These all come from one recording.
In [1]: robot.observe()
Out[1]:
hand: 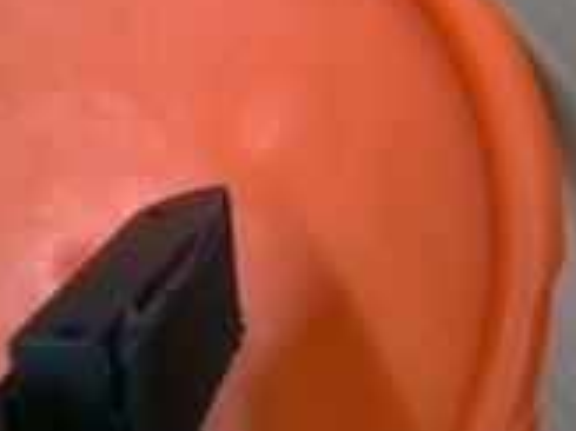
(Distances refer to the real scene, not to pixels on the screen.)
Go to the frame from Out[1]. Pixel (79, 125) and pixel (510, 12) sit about 71mm from each other.
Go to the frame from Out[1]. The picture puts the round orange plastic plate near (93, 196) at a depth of 113mm.
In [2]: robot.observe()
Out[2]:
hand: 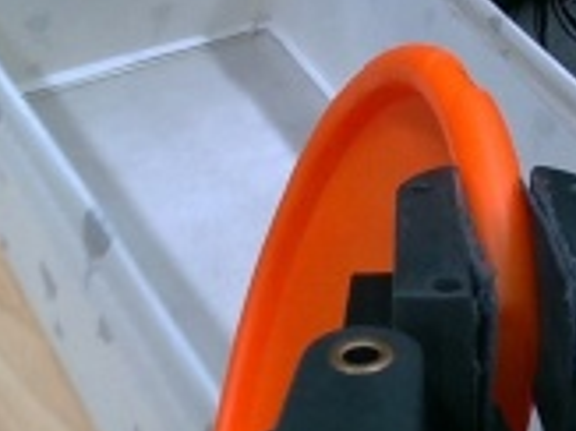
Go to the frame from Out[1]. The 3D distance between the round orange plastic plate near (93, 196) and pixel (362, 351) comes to 44mm.
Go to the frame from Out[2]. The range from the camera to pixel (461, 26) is 483mm.
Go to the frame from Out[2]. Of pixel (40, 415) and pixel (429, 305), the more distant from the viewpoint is pixel (40, 415).
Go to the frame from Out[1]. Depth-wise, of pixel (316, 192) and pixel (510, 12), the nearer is pixel (316, 192).
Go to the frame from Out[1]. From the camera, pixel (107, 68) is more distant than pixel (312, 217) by 21mm.
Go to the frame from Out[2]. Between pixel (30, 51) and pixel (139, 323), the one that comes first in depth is pixel (139, 323).
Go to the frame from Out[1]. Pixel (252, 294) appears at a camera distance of 102mm.
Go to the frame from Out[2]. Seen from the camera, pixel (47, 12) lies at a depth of 552mm.
